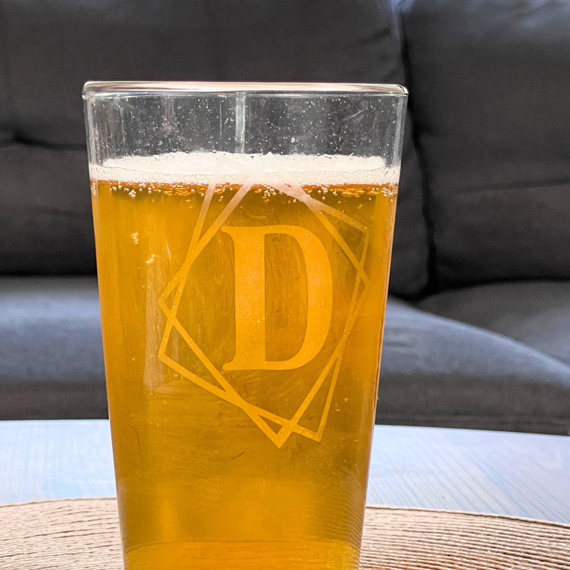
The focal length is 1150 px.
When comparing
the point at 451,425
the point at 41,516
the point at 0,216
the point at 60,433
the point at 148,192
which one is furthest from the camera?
the point at 0,216

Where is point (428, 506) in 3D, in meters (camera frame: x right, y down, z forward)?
(0.07, 0.11, 0.58)

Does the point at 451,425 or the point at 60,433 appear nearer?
the point at 60,433

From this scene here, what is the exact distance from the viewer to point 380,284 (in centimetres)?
41

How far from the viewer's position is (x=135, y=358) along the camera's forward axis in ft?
1.31

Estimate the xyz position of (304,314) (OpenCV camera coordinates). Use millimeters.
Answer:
(6, 10, 385)

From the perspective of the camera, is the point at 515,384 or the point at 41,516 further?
the point at 515,384

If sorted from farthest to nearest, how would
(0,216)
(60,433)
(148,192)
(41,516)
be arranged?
1. (0,216)
2. (60,433)
3. (41,516)
4. (148,192)

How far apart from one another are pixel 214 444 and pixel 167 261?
0.06 metres

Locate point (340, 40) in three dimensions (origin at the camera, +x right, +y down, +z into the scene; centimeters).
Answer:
(9, -38, 180)

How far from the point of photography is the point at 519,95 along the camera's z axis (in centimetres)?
189

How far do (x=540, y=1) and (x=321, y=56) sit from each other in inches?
18.0

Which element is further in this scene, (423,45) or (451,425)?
(423,45)

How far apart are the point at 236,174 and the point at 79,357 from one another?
0.89 meters

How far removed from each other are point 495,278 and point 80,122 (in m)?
0.72

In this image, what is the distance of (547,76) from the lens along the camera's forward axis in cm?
190

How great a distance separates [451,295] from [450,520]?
1334mm

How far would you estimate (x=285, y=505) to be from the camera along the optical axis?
388 mm

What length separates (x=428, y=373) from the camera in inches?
49.6

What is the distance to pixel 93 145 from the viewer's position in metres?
0.42

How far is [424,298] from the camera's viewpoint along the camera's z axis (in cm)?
192

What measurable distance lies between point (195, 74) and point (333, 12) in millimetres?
257

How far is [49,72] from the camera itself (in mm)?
1698
